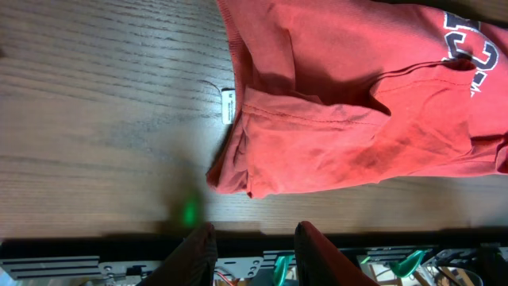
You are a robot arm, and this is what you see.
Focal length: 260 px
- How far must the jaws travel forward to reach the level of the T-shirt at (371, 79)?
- 11.6 cm from the fingertips.
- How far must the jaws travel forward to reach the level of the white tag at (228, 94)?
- 12.2 cm from the fingertips.
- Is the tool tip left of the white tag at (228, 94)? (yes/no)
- no
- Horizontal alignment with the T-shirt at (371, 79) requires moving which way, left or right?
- The T-shirt at (371, 79)? right.
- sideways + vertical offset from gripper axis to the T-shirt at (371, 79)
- Move 8.4 cm to the right and 3.2 cm up.
